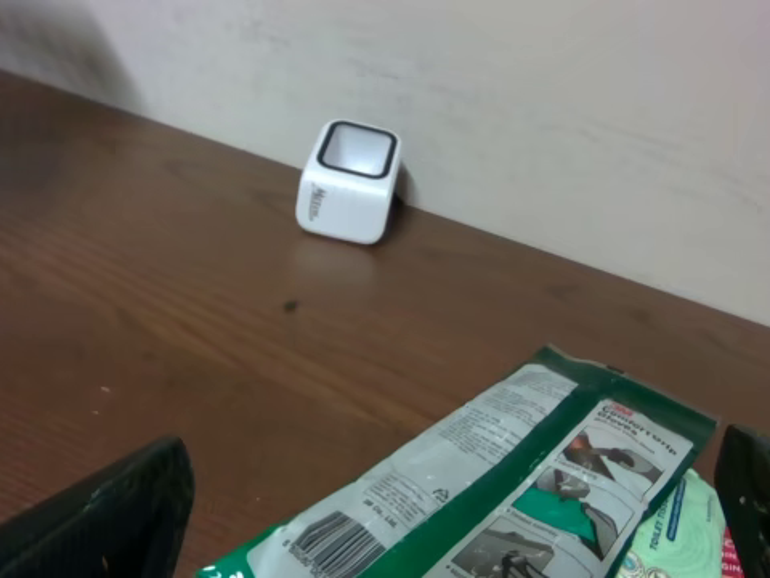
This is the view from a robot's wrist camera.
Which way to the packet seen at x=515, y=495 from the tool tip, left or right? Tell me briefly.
That's right.
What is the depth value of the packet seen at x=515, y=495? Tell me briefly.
Estimated at 27.1 cm.
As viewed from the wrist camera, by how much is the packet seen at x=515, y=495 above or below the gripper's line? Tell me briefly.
I'd say 14.0 cm down.
